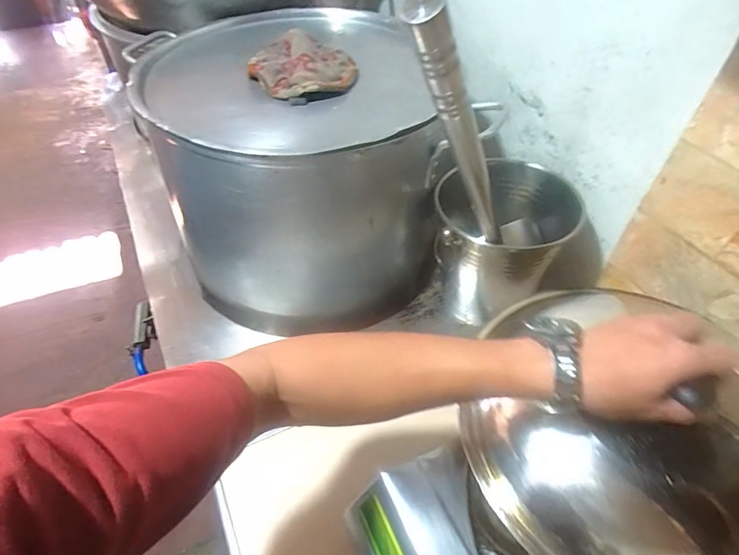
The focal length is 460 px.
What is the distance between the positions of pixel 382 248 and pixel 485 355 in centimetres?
38.7

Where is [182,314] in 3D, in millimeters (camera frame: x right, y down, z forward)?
(-324, 63, 775)

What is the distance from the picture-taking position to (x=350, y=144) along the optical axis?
0.509m

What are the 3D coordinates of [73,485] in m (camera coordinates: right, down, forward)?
(-0.135, 0.094, 0.203)

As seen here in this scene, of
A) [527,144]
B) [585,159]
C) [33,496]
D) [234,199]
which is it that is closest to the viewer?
[33,496]

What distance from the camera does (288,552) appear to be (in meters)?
0.514

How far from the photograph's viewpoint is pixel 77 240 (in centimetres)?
228.4

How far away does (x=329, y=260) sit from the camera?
2.296ft

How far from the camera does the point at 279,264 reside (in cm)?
67.8

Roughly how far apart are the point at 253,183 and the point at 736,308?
57.6 cm

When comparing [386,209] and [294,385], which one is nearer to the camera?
[294,385]

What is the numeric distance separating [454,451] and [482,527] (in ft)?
0.305

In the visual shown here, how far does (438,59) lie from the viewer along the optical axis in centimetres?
31.3

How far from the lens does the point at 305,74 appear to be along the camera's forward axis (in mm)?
605

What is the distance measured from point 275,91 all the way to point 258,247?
0.212 meters

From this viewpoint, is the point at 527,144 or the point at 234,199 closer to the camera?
the point at 234,199

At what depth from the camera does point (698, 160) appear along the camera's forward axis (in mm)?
529

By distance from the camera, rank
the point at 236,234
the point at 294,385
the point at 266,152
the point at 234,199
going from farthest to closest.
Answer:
the point at 236,234
the point at 234,199
the point at 266,152
the point at 294,385

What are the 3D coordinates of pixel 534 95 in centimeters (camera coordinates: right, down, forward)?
(26.2, -29.1, 74.4)

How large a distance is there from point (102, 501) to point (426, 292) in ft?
2.054

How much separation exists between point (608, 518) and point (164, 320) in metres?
0.686

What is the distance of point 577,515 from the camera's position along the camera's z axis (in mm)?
419
